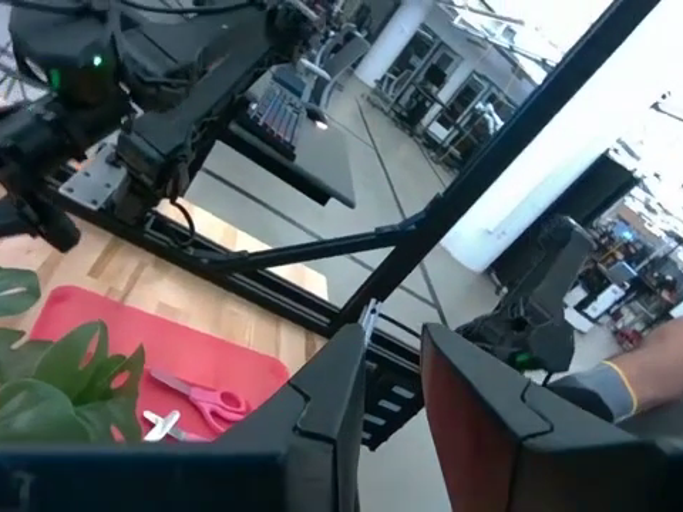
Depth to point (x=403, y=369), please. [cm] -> 80.2
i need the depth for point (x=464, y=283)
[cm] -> 429.1
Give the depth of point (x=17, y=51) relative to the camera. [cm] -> 36.1
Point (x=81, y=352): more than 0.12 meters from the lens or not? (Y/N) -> Y
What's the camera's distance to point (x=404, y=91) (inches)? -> 205.6
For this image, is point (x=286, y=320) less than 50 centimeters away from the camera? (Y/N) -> N
